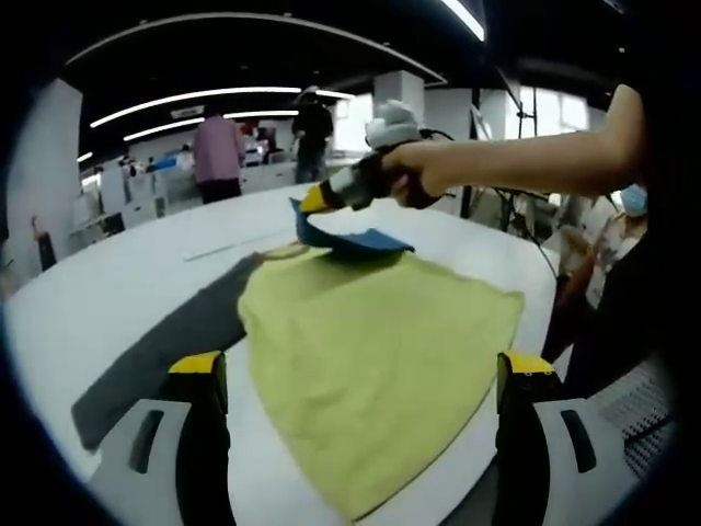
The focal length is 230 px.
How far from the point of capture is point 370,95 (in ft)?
14.807

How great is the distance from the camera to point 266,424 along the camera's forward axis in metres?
0.146

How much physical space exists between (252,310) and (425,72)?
5.218m

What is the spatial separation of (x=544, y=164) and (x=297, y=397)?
324mm

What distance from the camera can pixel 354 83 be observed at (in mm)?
4360

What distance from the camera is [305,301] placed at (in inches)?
11.60

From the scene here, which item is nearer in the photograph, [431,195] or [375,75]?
[431,195]

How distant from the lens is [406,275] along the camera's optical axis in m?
0.368

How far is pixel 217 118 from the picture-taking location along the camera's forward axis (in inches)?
56.14

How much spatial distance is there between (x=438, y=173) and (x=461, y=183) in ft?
0.091

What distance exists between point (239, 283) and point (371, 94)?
5695 millimetres

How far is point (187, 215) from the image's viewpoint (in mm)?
730

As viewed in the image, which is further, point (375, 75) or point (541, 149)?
point (375, 75)

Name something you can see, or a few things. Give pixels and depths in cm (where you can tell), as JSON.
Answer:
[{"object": "thin pale strip", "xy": [225, 248], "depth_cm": 45.2}, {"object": "white table", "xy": [88, 290]}, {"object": "blue sleeve", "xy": [356, 239]}, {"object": "dark grey template", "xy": [164, 345]}, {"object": "yellow garment", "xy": [372, 340], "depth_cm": 24.3}]

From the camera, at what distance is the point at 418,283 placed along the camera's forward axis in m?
0.348

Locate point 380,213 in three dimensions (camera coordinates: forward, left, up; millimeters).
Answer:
(691, -60, 133)

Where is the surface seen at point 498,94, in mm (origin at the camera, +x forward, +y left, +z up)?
(3256, -2832, 3333)

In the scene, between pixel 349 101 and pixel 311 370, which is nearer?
pixel 311 370
